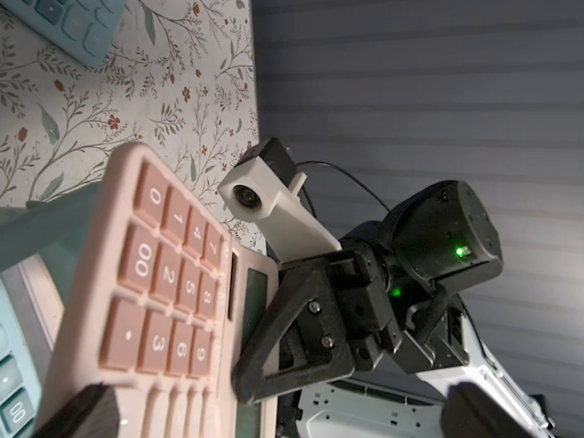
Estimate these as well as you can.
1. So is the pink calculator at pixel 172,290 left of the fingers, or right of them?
Left.
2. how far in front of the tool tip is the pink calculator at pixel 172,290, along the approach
3.9 cm.
